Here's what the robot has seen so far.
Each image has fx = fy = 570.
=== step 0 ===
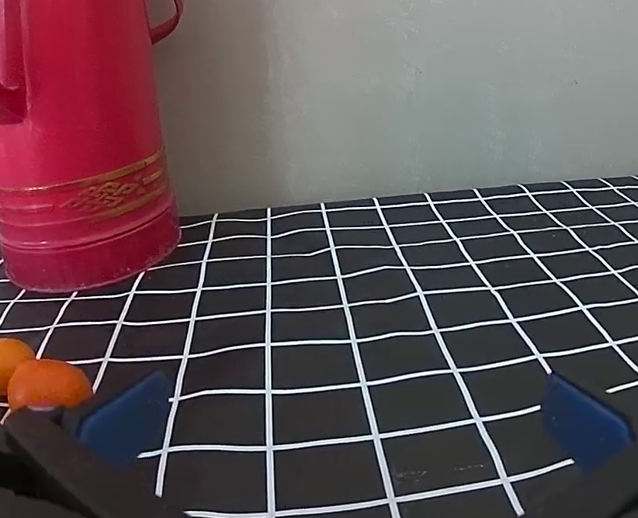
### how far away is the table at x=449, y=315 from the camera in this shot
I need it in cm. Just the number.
32.2

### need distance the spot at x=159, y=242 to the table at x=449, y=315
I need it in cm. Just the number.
21.4

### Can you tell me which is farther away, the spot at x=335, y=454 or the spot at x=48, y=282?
spot at x=48, y=282

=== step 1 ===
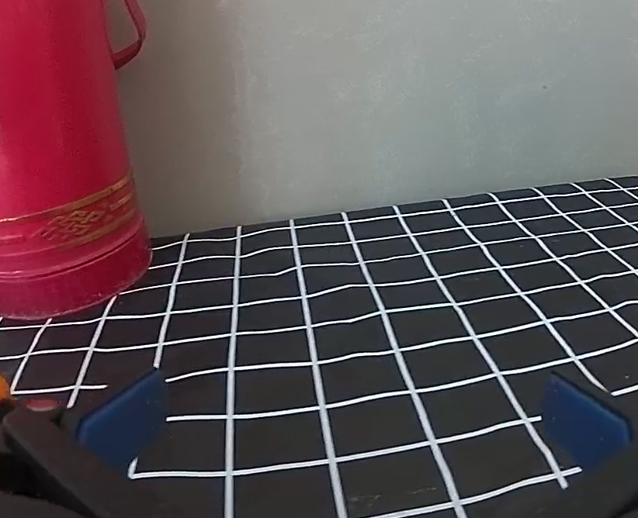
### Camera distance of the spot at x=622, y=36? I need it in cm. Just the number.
48.9

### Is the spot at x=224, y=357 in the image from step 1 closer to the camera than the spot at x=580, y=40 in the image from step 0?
Yes

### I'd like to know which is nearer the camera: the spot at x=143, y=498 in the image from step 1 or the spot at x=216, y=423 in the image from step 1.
spot at x=143, y=498 in the image from step 1

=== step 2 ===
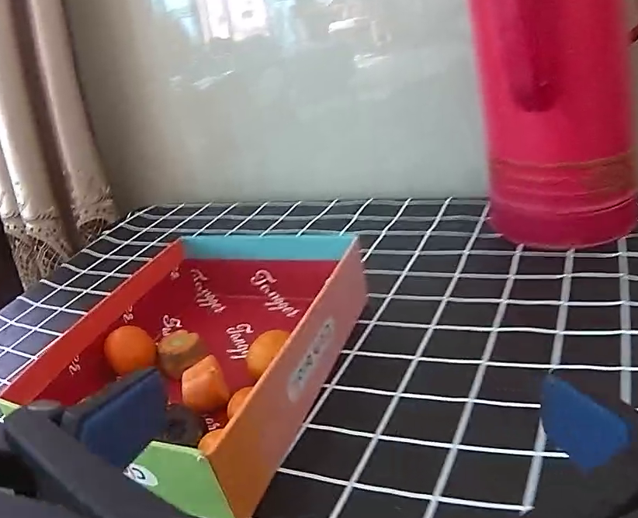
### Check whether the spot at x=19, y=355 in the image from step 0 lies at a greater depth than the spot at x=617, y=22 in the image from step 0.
No

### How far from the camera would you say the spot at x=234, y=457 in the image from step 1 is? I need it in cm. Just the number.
24.7

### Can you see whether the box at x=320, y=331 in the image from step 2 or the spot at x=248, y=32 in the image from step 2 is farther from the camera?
spot at x=248, y=32 in the image from step 2

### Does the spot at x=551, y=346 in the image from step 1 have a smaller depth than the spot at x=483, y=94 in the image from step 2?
Yes

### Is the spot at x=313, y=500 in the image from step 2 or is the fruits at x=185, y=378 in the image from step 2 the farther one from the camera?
fruits at x=185, y=378 in the image from step 2

